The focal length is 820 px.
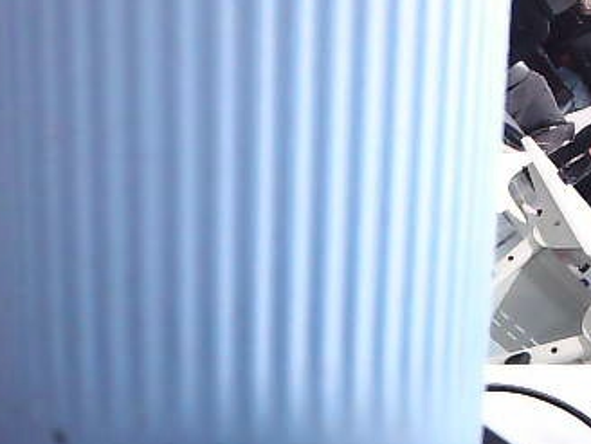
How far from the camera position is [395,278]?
0.270 feet

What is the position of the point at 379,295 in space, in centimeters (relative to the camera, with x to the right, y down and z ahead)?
(0.8, 0.7, 8.2)

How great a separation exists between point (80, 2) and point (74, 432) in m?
0.041

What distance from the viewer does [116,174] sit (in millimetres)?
75

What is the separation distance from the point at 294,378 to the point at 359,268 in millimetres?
12

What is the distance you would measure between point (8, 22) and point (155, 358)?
0.113 feet

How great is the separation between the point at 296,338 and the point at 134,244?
1.8cm

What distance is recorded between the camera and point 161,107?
0.074 m

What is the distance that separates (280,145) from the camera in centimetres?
7.6

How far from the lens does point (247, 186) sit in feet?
0.248

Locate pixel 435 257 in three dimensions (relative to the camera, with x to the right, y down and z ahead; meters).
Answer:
(0.014, 0.004, 0.085)

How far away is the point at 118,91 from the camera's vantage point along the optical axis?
0.241ft

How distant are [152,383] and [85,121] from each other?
1.00 inches

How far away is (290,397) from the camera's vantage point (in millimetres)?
79

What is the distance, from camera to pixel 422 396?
0.086 metres

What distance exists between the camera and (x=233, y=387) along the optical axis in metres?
0.078

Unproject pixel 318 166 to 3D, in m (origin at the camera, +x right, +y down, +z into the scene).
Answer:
(0.002, -0.005, 0.077)
